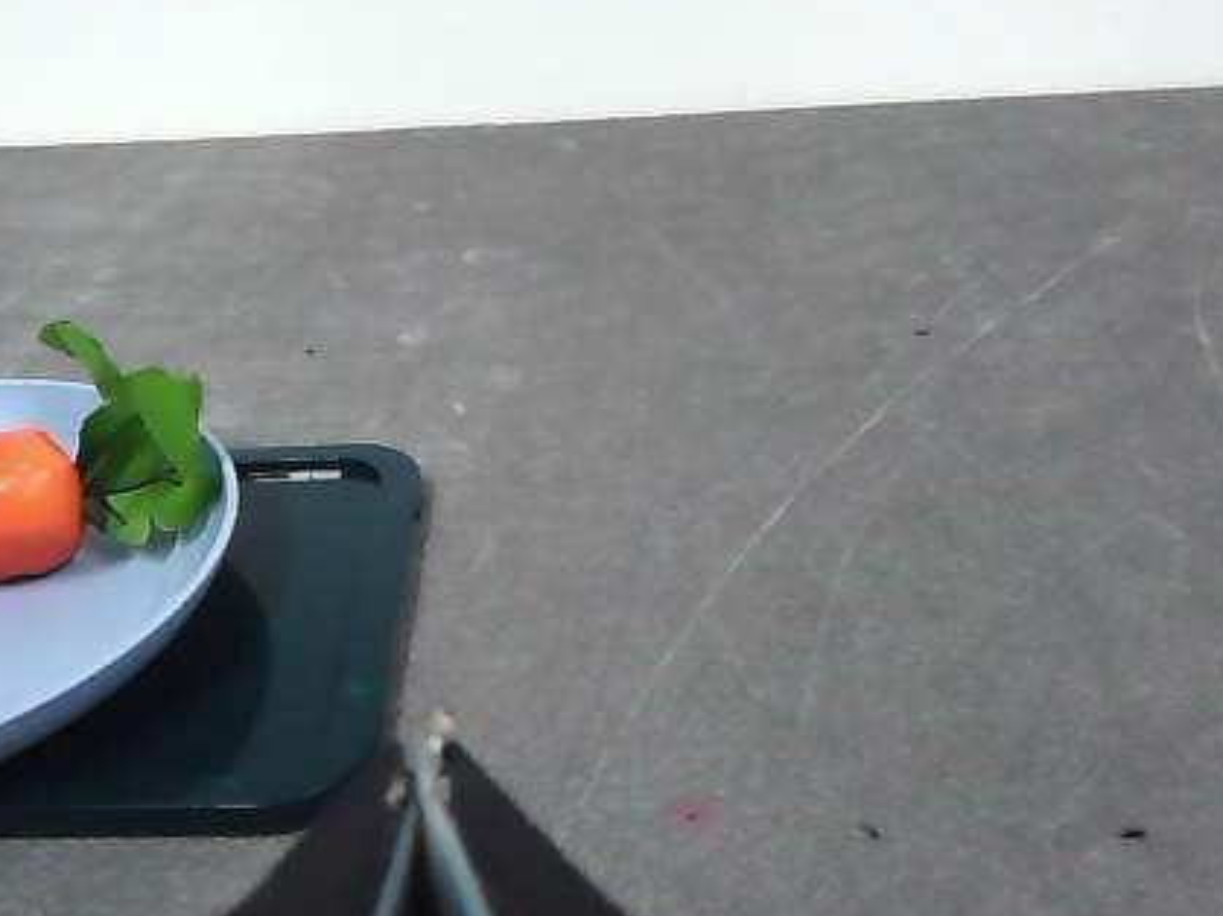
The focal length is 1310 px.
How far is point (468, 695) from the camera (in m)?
0.330
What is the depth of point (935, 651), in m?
0.330
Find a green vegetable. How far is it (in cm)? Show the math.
Position in the image: (147, 474)
Opposite edges: (81, 437), (199, 405)
Size in pixels = √((199 − 81)² + (437 − 405)²) = 122 px
Real size ≈ 3.4 cm
Distance = focal length × real size ÷ size in pixels = 1310 × 3.4 ÷ 122 = 36.5 cm
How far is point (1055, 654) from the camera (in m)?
0.326
